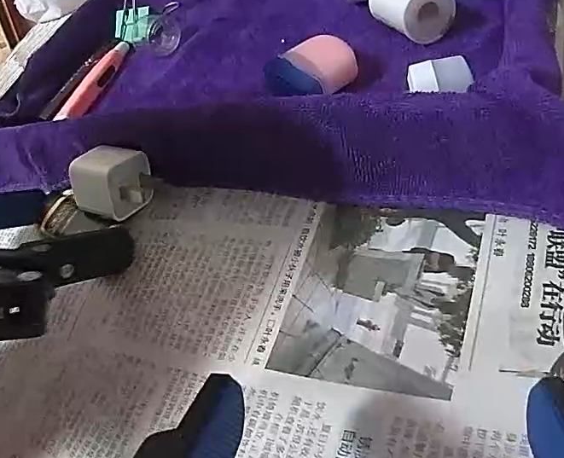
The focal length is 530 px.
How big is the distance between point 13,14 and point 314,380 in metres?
0.89

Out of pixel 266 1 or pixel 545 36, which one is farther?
pixel 266 1

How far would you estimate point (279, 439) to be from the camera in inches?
5.79

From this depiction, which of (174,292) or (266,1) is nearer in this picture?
(174,292)

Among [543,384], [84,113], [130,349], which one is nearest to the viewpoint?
[543,384]

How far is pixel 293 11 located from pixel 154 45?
10.1cm

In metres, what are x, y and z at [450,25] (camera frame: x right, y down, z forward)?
(0.078, -0.100, 0.230)

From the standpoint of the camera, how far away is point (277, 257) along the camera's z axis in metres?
0.19

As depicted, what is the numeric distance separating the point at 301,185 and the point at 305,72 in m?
0.05

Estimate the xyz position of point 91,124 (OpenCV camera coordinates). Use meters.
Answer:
(-0.092, -0.049, 0.236)

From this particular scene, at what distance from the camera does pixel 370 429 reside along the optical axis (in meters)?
0.14

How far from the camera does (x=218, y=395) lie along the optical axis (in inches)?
4.19

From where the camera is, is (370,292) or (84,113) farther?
(84,113)

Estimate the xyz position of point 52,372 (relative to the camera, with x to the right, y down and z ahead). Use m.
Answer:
(-0.099, 0.058, 0.201)

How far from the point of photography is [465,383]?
136 mm

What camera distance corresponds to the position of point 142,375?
0.18 metres

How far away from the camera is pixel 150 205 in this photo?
23.9cm

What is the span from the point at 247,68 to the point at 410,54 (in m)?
0.09

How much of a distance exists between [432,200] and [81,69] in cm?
27.5

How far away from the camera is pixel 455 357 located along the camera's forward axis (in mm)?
142

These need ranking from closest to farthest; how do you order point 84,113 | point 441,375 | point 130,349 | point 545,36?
point 441,375 → point 545,36 → point 130,349 → point 84,113

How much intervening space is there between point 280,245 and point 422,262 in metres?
0.06

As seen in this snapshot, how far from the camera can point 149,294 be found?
205 mm
